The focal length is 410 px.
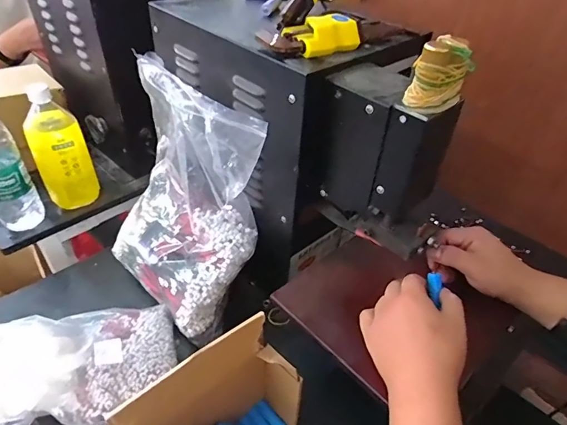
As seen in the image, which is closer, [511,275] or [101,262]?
[511,275]

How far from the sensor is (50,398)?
48.4cm

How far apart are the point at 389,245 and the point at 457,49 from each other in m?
0.217

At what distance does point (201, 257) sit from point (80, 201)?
0.311m

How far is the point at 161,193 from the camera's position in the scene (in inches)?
24.47

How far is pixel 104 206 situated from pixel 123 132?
0.145 m

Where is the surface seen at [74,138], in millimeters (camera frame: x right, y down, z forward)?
(-343, -122, 674)

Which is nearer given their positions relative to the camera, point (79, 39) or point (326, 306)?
point (326, 306)

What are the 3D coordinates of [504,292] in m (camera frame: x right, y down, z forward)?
(0.249, 0.090, 0.461)

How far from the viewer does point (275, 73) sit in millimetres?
424

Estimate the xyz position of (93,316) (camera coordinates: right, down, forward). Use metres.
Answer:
(-0.261, 0.142, 0.564)

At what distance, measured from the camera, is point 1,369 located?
477mm

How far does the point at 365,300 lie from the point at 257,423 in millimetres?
189

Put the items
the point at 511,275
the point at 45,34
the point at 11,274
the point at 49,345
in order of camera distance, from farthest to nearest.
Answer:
the point at 11,274 > the point at 45,34 > the point at 49,345 > the point at 511,275

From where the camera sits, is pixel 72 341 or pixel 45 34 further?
pixel 45 34

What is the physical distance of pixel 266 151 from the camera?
49.6cm

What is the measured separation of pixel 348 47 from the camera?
17.37 inches

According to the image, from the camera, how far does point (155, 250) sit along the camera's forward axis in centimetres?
58.6

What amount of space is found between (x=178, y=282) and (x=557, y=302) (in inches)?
17.80

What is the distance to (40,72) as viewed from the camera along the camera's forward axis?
0.828 meters

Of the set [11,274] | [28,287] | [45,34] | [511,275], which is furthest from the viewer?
[11,274]

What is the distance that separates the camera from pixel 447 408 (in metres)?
0.354
